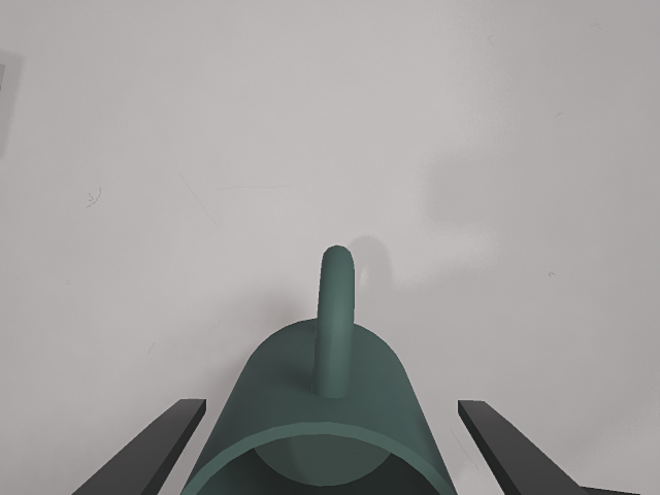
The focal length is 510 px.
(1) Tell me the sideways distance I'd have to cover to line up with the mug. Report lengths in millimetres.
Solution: 2 millimeters to the left
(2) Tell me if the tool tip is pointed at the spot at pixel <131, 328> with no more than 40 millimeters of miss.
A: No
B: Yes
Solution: A: No
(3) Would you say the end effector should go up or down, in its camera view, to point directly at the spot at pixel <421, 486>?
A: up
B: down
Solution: B: down
